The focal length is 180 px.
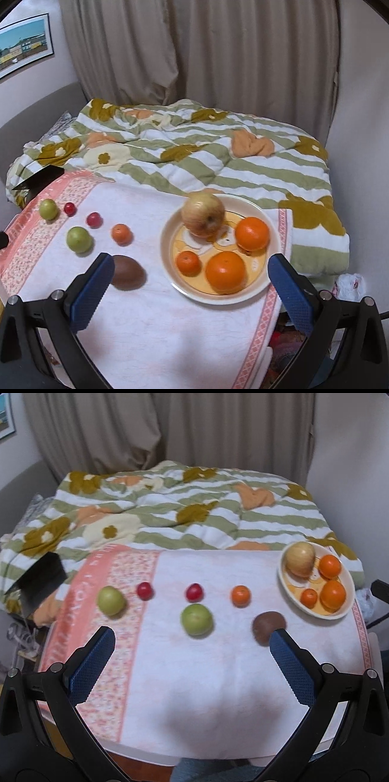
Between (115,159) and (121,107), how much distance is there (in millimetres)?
676

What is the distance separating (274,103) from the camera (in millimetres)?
1129

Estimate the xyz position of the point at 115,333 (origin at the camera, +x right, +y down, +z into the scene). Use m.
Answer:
(-0.120, 0.211, 0.202)

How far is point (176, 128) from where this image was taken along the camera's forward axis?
3.481 feet

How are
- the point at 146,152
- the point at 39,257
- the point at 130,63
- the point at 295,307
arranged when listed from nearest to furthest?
the point at 295,307 → the point at 39,257 → the point at 146,152 → the point at 130,63

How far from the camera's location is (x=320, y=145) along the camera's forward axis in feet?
2.862

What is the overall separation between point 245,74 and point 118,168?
1.035 m

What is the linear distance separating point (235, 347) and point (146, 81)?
1566mm

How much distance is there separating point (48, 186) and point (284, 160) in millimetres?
928

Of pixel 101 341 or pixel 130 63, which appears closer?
pixel 101 341

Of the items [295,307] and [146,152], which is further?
[146,152]

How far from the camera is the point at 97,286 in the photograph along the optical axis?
0.078 metres

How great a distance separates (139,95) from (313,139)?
1303 mm

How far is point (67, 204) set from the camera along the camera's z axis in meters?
0.368

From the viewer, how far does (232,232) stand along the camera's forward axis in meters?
0.321

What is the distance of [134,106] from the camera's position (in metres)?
1.341

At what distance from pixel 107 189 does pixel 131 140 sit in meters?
0.653

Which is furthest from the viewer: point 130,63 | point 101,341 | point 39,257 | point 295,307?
point 130,63

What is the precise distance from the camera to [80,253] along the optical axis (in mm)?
304

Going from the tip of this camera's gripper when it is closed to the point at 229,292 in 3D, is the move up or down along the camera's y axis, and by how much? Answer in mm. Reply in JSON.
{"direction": "down", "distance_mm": 99}

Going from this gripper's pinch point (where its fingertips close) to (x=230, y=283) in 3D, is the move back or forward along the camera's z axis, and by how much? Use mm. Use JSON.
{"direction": "forward", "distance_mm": 91}

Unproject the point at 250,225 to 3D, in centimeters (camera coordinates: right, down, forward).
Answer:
(8.9, 4.8, 27.8)

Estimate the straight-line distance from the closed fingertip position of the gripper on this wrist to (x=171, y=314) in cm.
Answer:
17.1

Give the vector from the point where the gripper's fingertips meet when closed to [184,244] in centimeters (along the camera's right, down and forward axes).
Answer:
(-1.5, 4.2, 18.2)

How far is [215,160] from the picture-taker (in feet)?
2.438

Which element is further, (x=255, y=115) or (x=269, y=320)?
(x=255, y=115)

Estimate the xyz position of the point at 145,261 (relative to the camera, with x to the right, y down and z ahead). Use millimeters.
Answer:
(-84, 115, 293)
